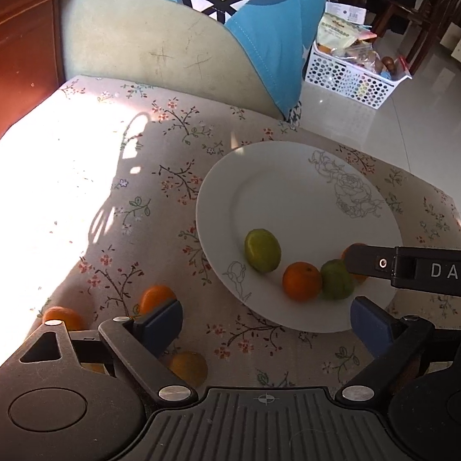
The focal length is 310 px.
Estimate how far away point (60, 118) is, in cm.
29.1
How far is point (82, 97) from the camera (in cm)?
31.5
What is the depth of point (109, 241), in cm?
23.6
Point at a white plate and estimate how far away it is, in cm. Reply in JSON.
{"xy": [298, 191], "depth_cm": 31.6}
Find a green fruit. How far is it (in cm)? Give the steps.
Position in the image: (261, 244)
Endpoints: (262, 229), (262, 272)
Apparent span = 272 - 229 = 43 px
Physical span ≈ 3.5 cm
Distance = focal length · physical span / apparent span = 310 · 3.5 / 43 = 25.2 cm
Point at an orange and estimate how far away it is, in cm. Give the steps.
Position in the image: (302, 280)
Endpoints: (282, 281), (322, 281)
Apparent span = 322 - 282 = 40 px
Physical span ≈ 3.1 cm
Distance = focal length · physical span / apparent span = 310 · 3.1 / 40 = 24.0 cm
